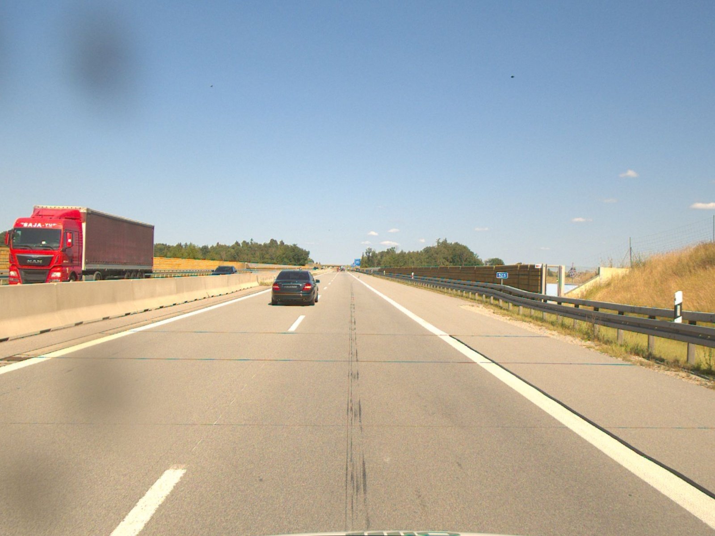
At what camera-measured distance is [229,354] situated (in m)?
12.4

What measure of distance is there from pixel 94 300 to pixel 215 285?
17.9m

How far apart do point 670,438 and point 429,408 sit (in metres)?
2.45

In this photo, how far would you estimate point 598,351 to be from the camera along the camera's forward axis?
13.6 metres

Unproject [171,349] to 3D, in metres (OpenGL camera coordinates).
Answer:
(-3.34, -1.41, -12.99)

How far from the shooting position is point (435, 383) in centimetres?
962

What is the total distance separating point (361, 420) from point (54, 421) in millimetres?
2996

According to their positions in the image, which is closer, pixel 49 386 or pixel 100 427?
pixel 100 427

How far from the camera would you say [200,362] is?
1148 centimetres

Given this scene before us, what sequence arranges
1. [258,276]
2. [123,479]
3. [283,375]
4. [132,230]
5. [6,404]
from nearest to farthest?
[123,479], [6,404], [283,375], [132,230], [258,276]

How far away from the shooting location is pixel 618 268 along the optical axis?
33623 mm

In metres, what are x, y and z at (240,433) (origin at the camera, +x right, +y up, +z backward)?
(-1.06, -1.44, -6.58)

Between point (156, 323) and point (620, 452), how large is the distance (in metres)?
14.7

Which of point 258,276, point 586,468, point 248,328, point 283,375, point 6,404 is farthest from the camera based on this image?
point 258,276

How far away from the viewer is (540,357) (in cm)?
1270

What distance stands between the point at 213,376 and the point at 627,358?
24.9 feet

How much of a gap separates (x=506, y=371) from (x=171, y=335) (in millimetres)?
8015

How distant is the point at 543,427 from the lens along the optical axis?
22.9ft

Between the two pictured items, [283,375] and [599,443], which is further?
[283,375]

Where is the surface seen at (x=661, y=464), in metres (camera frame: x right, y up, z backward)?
(2.40, -1.48, -5.70)

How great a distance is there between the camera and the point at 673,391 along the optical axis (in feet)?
30.1

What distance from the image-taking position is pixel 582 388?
9235 millimetres

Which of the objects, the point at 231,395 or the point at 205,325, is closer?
the point at 231,395
